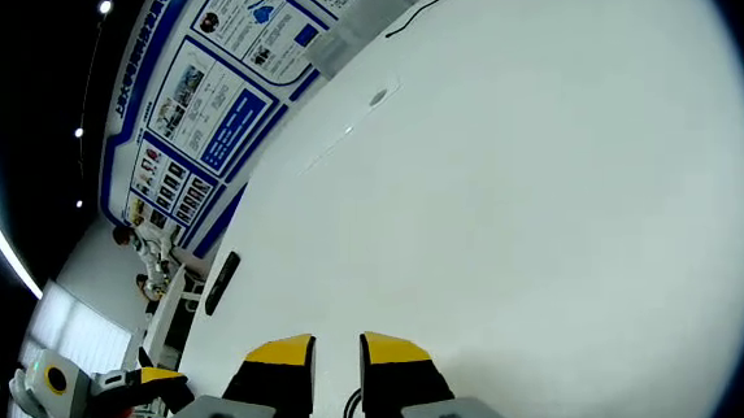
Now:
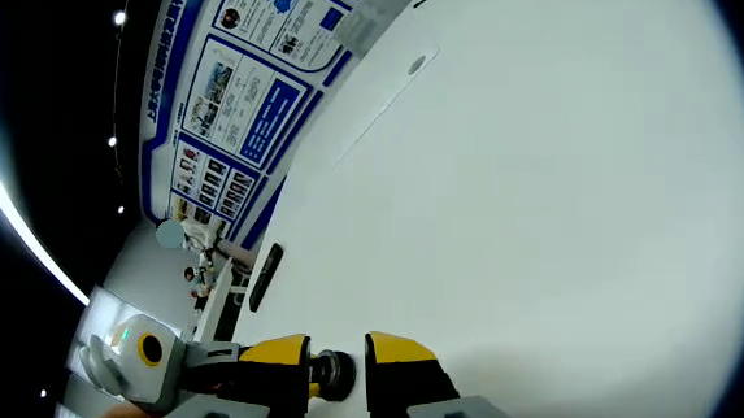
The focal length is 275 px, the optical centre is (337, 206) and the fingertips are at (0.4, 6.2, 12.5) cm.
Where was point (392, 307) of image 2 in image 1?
[357, 310]
